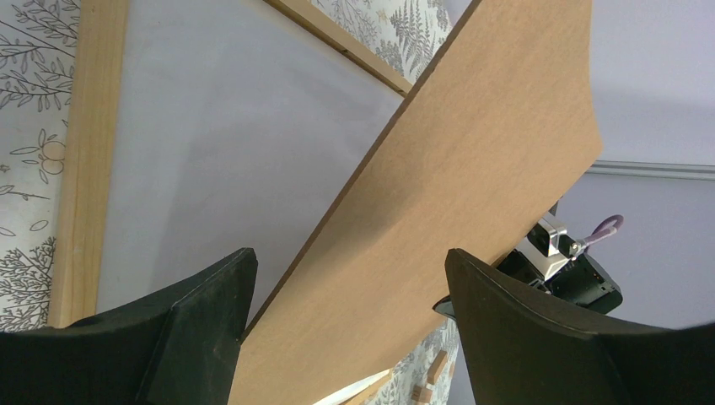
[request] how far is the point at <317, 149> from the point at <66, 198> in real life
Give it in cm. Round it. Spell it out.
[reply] Twenty centimetres.
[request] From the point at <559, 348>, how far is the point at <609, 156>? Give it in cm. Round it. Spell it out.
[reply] One hundred three centimetres.
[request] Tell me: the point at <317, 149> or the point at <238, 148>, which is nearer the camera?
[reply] The point at <238, 148>.
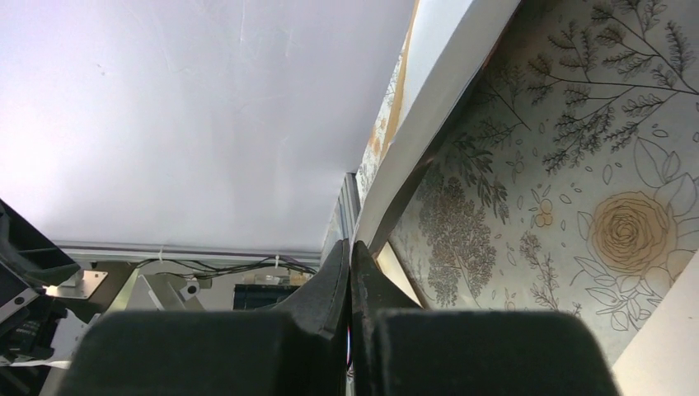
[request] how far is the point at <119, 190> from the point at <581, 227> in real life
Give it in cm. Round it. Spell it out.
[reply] Seventy-six centimetres.
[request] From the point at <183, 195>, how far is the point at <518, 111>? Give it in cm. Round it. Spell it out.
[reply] Sixty-five centimetres.
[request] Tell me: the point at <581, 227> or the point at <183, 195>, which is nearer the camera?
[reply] The point at <581, 227>.
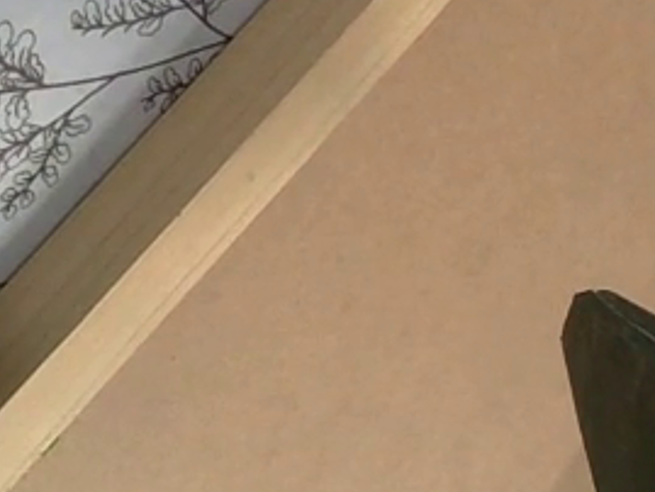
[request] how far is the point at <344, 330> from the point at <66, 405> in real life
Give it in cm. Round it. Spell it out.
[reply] Seven centimetres.
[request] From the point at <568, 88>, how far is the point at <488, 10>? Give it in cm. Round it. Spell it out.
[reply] Five centimetres.
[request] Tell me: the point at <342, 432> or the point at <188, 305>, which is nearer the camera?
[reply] The point at <188, 305>.
